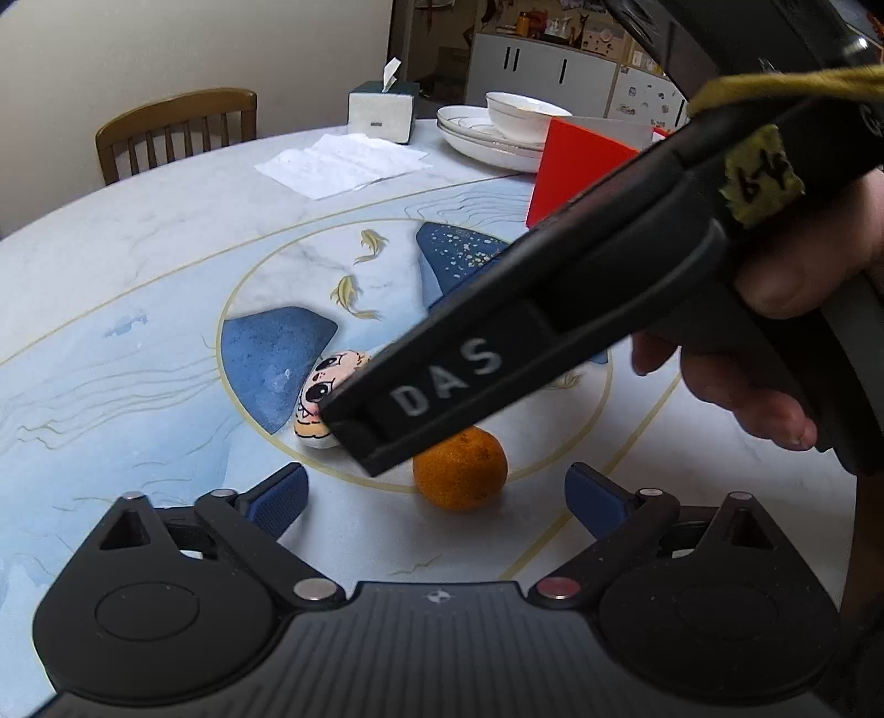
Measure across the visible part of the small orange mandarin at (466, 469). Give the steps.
Real size ≈ 3.6 cm
Opposite edges: (422, 494), (502, 451)
Size in pixels = √((502 − 422)² + (494 − 451)²) = 91 px
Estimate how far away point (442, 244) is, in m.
0.319
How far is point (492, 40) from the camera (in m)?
1.919
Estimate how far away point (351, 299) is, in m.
0.257
